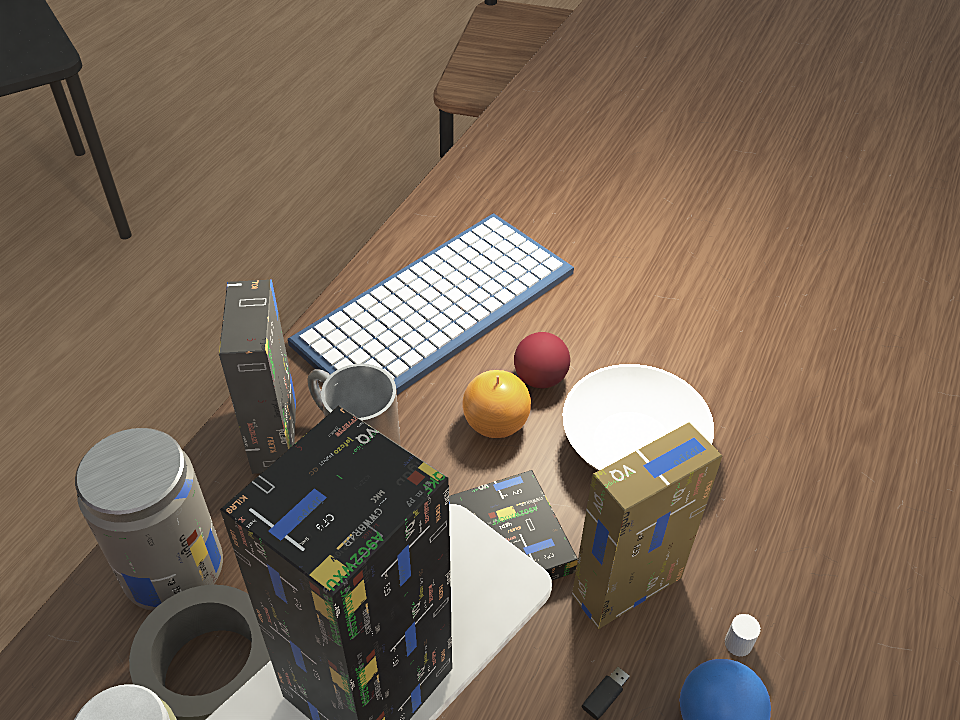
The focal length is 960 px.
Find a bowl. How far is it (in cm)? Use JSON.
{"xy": [629, 411], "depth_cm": 95.5}
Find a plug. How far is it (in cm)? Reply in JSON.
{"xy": [605, 693], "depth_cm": 75.8}
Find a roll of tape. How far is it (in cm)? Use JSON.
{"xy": [183, 627], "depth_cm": 77.5}
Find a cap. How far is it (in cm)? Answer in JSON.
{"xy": [742, 635], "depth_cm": 76.9}
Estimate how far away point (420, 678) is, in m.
0.513
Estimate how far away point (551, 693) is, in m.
0.766
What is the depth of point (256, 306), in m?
0.816
